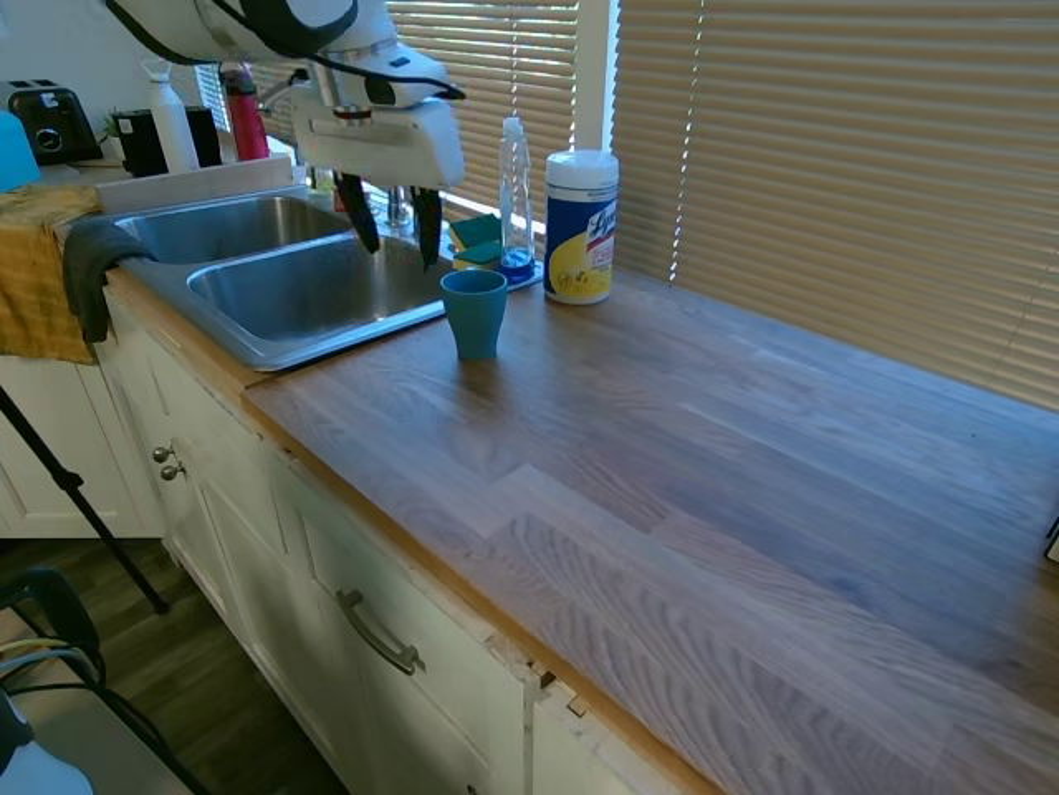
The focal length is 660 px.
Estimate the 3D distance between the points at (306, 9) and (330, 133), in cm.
17.9
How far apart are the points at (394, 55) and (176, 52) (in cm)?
17.6
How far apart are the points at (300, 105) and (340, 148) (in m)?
0.056
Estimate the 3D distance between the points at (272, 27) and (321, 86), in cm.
11.4
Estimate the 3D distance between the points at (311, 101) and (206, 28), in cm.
15.5
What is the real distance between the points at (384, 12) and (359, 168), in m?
0.144
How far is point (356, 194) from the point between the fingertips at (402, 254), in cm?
7.8
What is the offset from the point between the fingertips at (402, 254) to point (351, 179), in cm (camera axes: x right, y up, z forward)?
-4.7, 7.0, -3.9
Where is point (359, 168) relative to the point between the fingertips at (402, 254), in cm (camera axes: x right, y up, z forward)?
-3.0, 7.1, -7.1
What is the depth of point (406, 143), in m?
0.607
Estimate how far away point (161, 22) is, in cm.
50.3
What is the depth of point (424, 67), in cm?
57.9
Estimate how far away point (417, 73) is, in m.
0.569
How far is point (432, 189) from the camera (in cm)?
64.7
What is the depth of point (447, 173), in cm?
60.6
